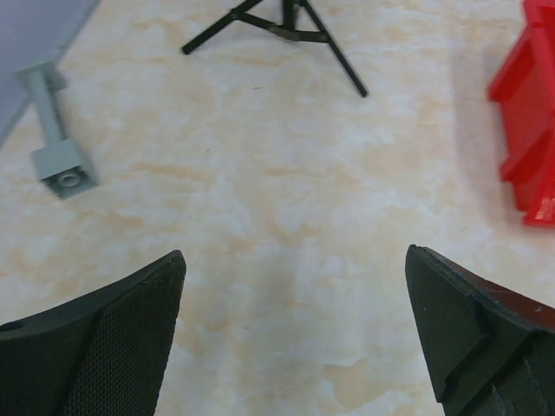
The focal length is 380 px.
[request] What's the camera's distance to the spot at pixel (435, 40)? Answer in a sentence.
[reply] The estimated depth of the spot at pixel (435, 40) from the camera is 38.2 centimetres.
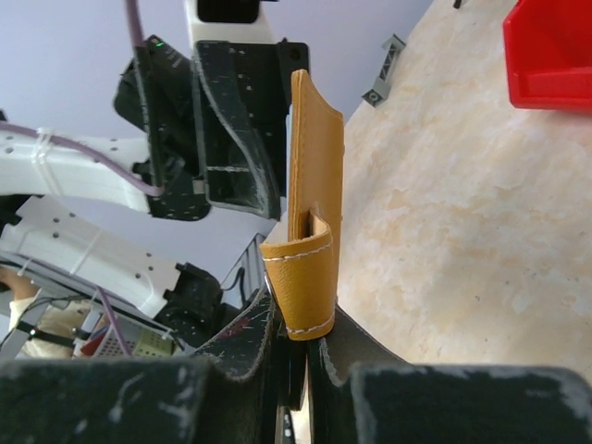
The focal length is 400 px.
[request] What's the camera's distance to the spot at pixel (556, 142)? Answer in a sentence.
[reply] The estimated depth of the spot at pixel (556, 142) from the camera is 30.1 centimetres.
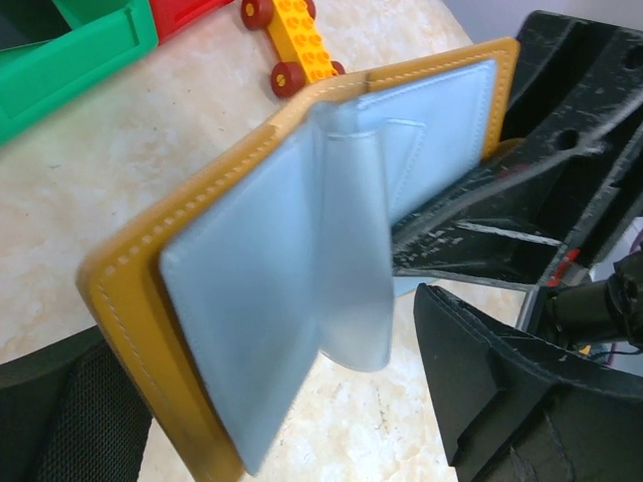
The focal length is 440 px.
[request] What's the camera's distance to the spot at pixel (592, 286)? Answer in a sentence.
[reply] The estimated depth of the spot at pixel (592, 286) from the camera is 44.5 centimetres.
